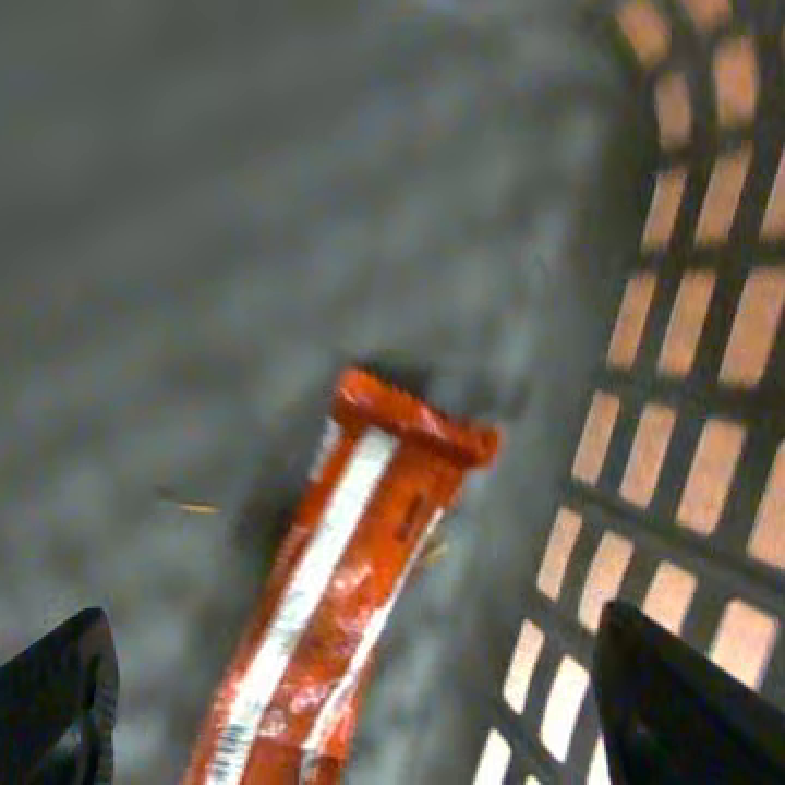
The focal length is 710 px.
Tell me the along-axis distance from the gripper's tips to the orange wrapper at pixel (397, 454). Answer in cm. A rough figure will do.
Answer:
12
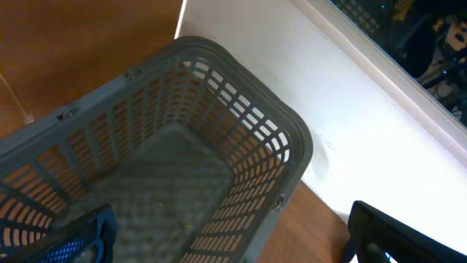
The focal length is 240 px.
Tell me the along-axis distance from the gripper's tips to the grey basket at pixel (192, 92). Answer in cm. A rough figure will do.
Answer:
42
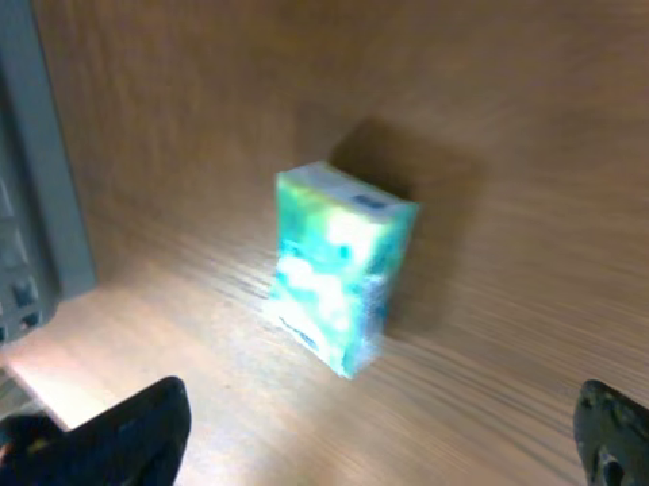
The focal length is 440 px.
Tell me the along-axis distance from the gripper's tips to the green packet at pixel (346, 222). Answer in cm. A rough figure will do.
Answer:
7
